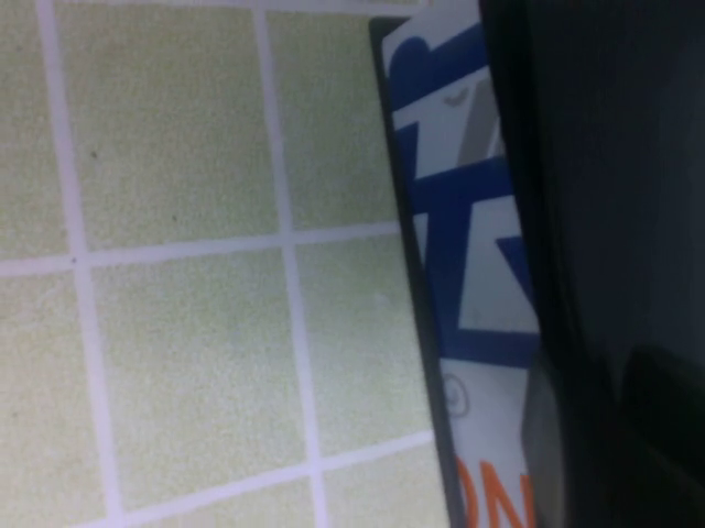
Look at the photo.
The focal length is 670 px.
As for the spot at (x=94, y=32) and the spot at (x=593, y=411), the farther away is the spot at (x=94, y=32).
Measured in 3D, the distance from the spot at (x=39, y=496) to the spot at (x=593, y=411) is 9.4 cm.
The spot at (x=65, y=113) is at a depth of 12.0 cm.
Measured from the camera, the closer of the spot at (x=477, y=265) and the spot at (x=543, y=510) is the spot at (x=543, y=510).
As far as I can tell, the spot at (x=199, y=433) is 13.0 cm from the camera.
The z-distance from the camera to the spot at (x=39, y=496) is 11.9 cm.
